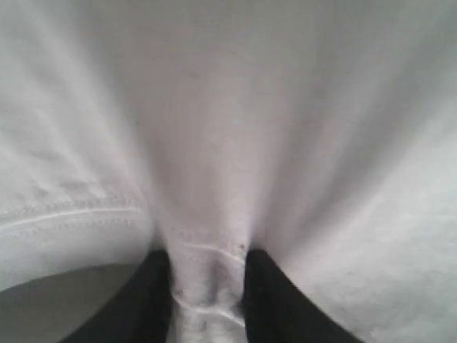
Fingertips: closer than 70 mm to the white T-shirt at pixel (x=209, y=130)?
Yes.
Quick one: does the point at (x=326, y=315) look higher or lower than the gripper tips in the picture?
Lower.
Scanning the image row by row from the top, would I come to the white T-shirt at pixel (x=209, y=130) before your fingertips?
Yes.
